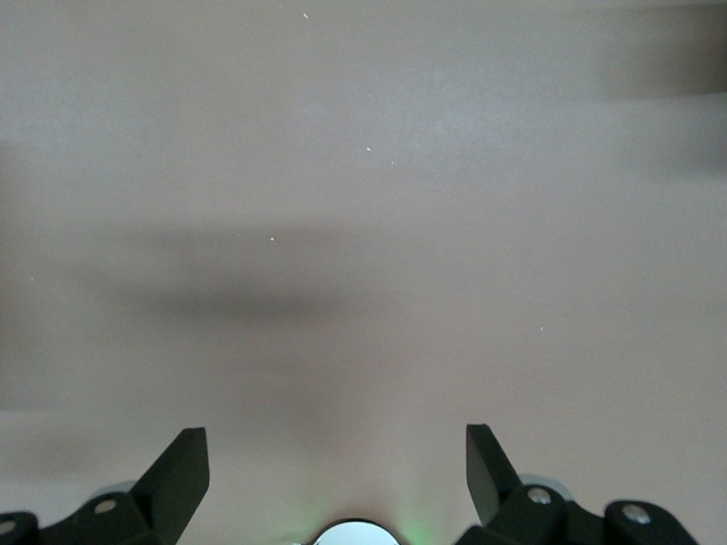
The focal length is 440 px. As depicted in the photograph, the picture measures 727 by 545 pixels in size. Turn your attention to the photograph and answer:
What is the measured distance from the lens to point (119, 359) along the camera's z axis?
629 millimetres

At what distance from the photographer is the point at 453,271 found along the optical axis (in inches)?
23.36

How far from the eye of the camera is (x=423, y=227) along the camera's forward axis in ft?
1.905

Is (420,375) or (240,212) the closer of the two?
(240,212)

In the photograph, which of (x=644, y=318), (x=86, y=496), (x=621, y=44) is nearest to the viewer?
(x=621, y=44)

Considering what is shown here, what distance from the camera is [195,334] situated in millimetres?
618

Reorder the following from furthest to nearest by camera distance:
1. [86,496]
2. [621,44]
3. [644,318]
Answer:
[86,496] > [644,318] > [621,44]

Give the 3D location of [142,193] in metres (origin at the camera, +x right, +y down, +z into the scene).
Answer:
(-0.295, -0.107, 0.576)

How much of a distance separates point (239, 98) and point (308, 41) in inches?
4.34

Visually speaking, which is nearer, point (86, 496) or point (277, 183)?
point (277, 183)

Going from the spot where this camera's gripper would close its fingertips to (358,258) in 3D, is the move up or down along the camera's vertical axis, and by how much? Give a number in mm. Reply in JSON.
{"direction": "up", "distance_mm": 81}

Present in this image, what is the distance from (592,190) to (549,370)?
255 millimetres

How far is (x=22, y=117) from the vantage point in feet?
1.830

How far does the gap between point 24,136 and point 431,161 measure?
1.726 feet

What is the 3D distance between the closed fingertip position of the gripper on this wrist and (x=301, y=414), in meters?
0.508

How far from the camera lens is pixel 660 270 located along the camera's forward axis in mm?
588

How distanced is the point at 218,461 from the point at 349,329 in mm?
291

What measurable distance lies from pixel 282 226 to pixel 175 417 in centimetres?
33.1

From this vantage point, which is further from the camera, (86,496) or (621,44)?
(86,496)

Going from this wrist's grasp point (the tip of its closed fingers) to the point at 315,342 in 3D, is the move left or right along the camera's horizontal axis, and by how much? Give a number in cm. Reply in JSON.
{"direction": "left", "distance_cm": 6.1}

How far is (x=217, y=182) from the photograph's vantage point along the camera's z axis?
572mm

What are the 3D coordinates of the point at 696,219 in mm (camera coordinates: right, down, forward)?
(435, -72, 572)

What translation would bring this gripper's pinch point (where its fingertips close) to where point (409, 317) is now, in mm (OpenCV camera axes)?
(70, 0, 444)

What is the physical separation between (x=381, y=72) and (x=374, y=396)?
0.437m

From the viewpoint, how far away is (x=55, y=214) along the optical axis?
0.584m

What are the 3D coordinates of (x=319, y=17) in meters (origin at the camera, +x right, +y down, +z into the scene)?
(-0.056, -0.310, 0.527)

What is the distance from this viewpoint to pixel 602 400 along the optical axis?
0.631m
